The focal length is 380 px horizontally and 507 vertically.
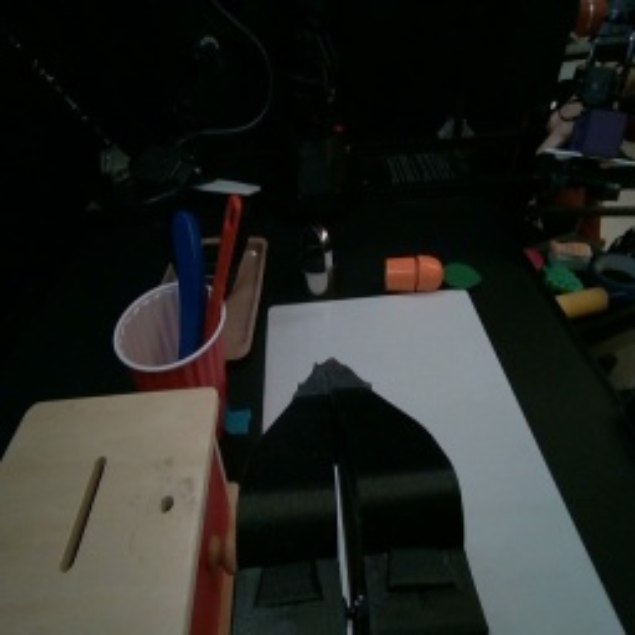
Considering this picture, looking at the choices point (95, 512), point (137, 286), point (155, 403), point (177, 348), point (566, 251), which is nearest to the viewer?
point (95, 512)

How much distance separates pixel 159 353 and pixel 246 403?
96 mm

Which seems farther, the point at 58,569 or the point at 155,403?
the point at 155,403

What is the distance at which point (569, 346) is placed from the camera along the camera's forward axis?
17.43 inches

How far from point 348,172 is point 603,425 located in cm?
52.5

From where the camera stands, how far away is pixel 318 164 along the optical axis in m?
0.641

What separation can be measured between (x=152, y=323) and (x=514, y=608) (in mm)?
352

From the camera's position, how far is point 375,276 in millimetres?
541

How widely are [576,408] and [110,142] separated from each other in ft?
2.919

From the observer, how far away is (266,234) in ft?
2.050

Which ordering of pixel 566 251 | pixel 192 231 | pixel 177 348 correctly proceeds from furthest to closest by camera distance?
pixel 566 251 > pixel 177 348 > pixel 192 231

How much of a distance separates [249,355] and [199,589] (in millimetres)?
244

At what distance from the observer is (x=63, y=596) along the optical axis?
7.91 inches

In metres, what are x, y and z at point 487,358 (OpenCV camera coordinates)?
(0.191, 0.029, 0.431)

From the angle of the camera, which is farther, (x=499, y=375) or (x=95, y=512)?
(x=499, y=375)

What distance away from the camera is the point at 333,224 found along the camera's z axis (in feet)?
2.088

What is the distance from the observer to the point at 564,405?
1.281 ft

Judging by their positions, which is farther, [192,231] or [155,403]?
[192,231]

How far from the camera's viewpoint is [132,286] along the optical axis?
1.836ft

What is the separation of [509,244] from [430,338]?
225 millimetres

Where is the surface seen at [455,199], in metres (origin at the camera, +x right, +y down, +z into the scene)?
(0.242, -0.165, 0.673)

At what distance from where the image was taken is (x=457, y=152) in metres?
0.811

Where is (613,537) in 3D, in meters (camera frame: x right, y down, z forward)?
(0.240, 0.130, 0.308)
